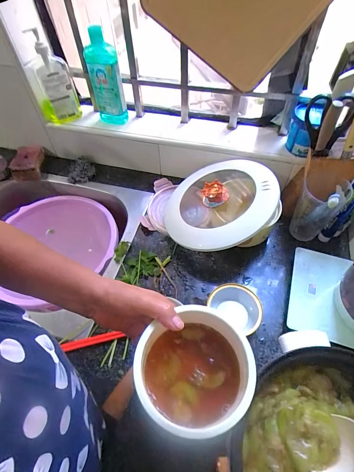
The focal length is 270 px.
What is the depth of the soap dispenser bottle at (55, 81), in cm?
68.8
